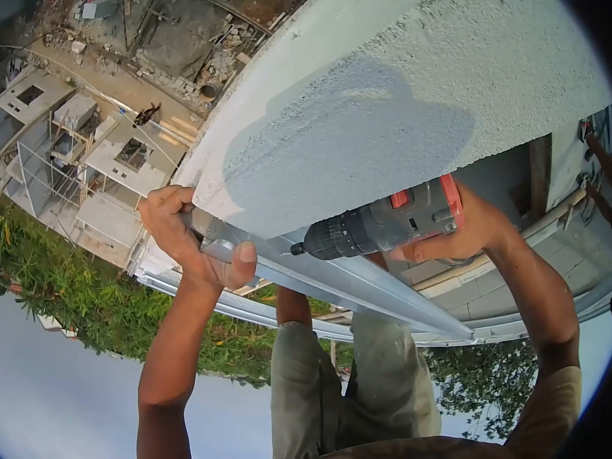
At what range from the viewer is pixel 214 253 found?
20.0cm

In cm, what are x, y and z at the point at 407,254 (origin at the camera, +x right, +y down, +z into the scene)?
(8.9, 2.2, 19.0)

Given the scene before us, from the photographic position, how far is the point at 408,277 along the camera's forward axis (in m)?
1.825

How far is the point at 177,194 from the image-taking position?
0.571 ft

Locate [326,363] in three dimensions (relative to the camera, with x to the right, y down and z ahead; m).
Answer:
(0.061, 0.332, 0.516)

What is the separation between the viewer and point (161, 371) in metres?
0.214

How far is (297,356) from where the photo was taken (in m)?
0.539

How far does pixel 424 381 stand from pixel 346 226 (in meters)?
0.374

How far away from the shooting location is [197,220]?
21.4 cm

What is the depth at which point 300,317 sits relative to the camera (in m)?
0.653

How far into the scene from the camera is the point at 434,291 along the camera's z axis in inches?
55.23

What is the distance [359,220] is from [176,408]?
1.133 ft

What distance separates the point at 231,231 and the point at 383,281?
308 mm

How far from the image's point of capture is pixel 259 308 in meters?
1.104

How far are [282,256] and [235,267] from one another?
0.090 meters

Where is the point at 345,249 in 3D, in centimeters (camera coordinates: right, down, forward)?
(3.4, 1.7, 20.0)
